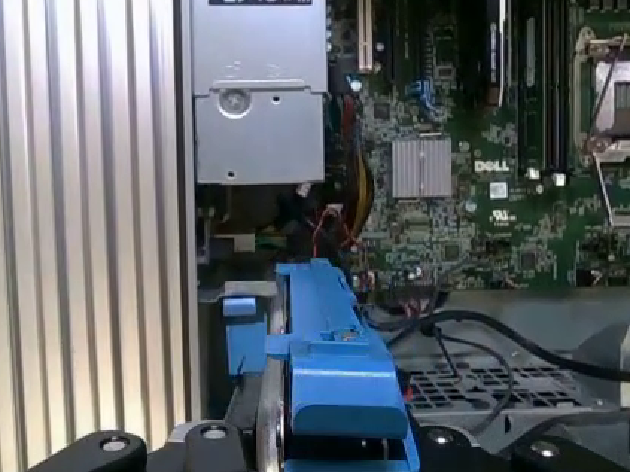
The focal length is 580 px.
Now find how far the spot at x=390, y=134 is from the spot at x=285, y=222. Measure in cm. ~12.0 cm
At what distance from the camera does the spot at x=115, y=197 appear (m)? Looks like 0.446 m.
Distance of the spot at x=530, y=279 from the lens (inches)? The depth is 18.1 in.
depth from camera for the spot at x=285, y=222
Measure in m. Roughly 0.373 m.
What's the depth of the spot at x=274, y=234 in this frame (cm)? 37.1 cm from the camera.
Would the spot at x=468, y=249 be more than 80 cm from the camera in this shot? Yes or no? No.
